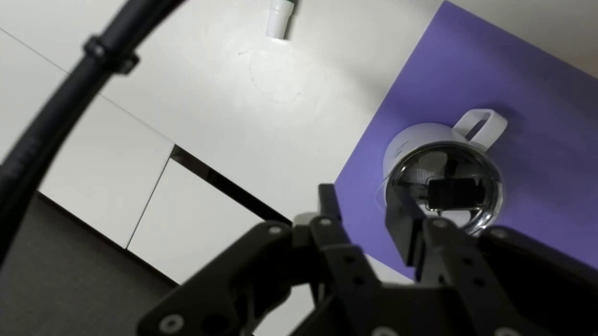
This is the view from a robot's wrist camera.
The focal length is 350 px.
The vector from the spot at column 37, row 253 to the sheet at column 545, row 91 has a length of 24 inches.
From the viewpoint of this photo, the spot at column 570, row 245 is 14 inches away.
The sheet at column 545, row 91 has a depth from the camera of 12 inches.
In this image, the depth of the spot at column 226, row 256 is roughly 4 inches.
